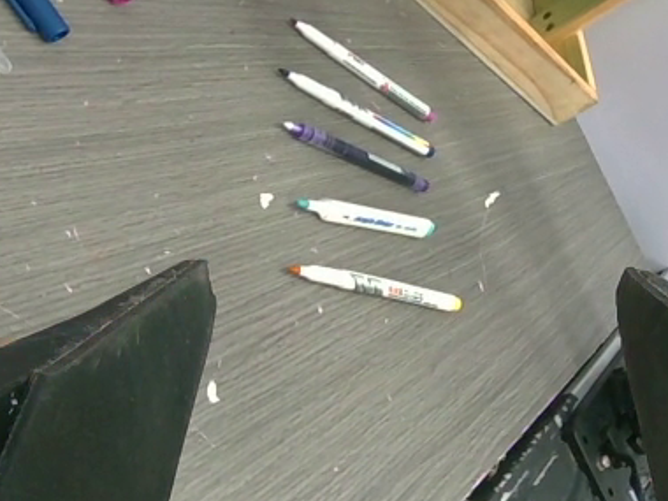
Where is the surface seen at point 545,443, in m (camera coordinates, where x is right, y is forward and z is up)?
(0.143, 0.460, -0.130)

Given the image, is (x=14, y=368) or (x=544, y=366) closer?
(x=14, y=368)

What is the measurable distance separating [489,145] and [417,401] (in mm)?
266

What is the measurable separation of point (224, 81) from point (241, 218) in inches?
3.17

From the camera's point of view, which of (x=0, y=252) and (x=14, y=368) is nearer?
(x=14, y=368)

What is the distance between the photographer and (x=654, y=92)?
75.2 cm

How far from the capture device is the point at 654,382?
0.396 ft

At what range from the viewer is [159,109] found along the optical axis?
0.335 meters

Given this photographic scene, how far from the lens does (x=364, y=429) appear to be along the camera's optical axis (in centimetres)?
35.0

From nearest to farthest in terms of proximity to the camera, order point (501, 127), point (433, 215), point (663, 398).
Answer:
point (663, 398) → point (433, 215) → point (501, 127)

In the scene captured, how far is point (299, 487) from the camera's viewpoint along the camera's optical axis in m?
0.312

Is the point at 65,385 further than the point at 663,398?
No

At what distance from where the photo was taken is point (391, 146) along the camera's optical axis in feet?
1.521

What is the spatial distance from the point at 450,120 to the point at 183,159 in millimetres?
268

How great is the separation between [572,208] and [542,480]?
29.2cm

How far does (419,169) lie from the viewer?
0.476 m

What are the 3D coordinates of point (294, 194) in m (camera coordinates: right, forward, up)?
(-0.021, 0.379, 0.031)

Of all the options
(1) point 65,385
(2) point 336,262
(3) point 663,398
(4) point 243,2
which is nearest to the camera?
(1) point 65,385

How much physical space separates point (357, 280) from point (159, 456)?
0.255 meters

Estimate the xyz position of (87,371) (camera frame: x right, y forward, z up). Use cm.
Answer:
(-3.3, 9.9, -1.6)

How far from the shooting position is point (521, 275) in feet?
1.715

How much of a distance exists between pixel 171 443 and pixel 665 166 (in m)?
0.776

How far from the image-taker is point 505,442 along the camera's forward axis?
429 millimetres
